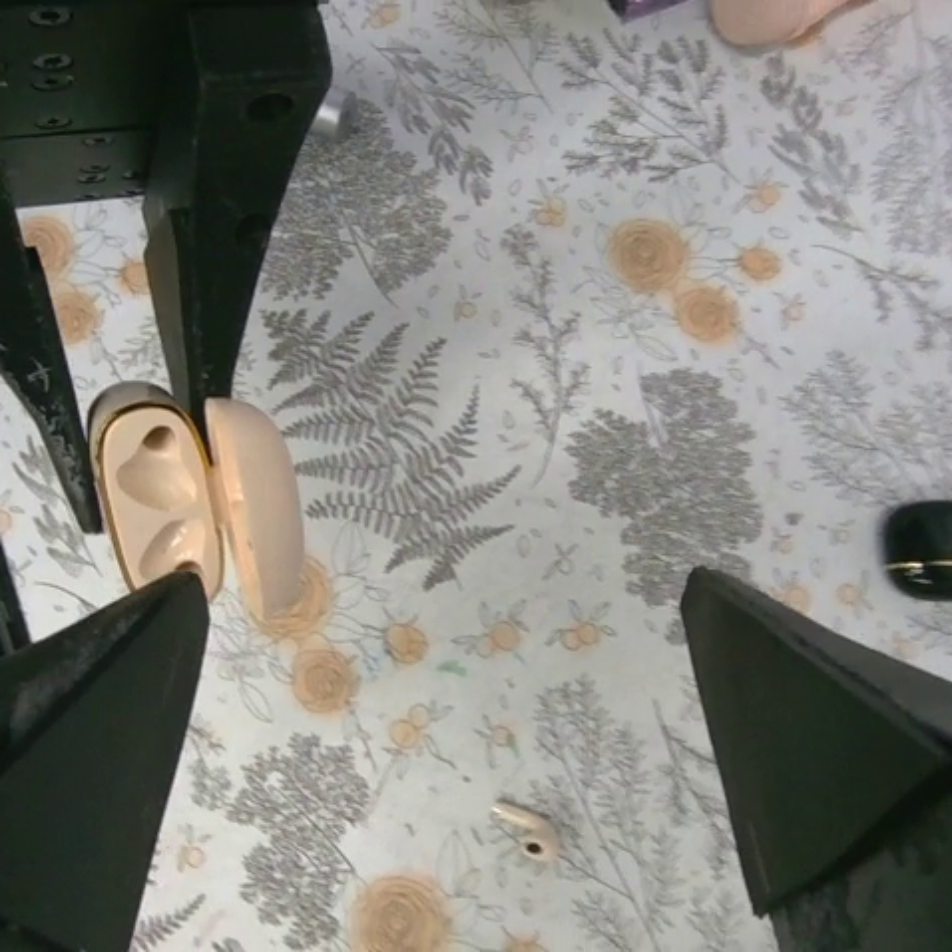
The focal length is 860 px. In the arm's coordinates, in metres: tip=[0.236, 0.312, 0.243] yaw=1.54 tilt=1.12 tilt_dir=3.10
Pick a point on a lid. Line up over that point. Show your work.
Lid: at (255, 484)
Spot straight below the gripper: (449, 657)
Error right in the picture ≈ -0.040 m
Error up in the picture ≈ 0.027 m
Picture right, in the arm's axes = (cos(yaw), sin(yaw)) = (cos(1.54), sin(1.54)) = (0.031, 1.000)
Picture up, in the arm's axes = (-sin(yaw), cos(yaw)) = (-1.000, 0.031)
Move = error right × picture right + error up × picture up = -0.040 × (0.031, 1.000) + 0.027 × (-1.000, 0.031) = (-0.028, -0.039) m
New position = tip + move = (0.236, 0.312) + (-0.028, -0.039) = (0.208, 0.273) m
Distance to move = √((-0.028)² + (-0.039)²) = 0.048 m
Lined up before moving (within 0.02 m)? 0.048 ≥ 0.02, so no
